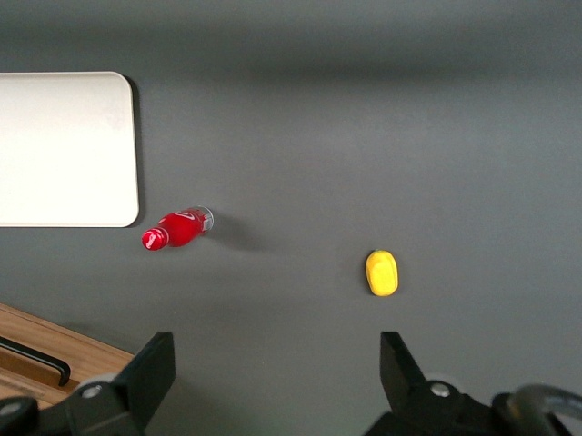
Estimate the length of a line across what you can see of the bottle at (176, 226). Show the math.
Physical size ~ 5.3 cm
Edges: (172, 212), (182, 246)
Apparent size = sqrt((182 - 172)**2 + (246 - 212)**2) = 35 px
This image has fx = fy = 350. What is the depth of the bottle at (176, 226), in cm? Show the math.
Depth = focal length * physical size / apparent size = 350 * 5.3 / 35 = 53.0 cm
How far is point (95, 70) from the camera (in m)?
0.594
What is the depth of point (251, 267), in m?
0.632
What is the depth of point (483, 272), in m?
0.618
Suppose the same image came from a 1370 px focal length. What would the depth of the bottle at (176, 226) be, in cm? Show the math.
Depth = focal length * physical size / apparent size = 1370 * 5.3 / 35 = 207.5 cm
